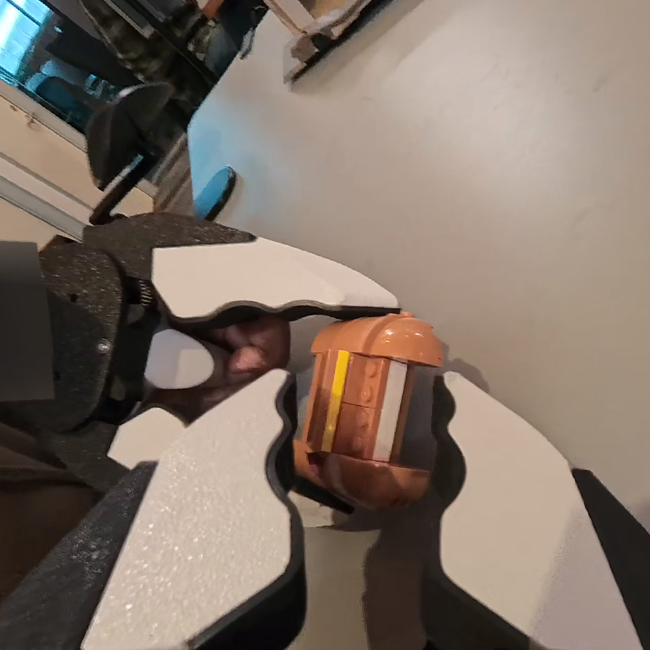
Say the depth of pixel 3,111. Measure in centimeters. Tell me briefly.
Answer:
From the lens, pixel 3,111 is about 367.6 centimeters away.
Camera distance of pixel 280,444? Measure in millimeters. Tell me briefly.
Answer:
The camera is separated from pixel 280,444 by 97 millimeters.
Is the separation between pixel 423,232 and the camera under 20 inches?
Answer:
yes
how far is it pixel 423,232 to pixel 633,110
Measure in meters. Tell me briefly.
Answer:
The 3D distance between pixel 423,232 and pixel 633,110 comes to 0.099 meters.
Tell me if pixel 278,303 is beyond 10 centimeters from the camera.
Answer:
yes
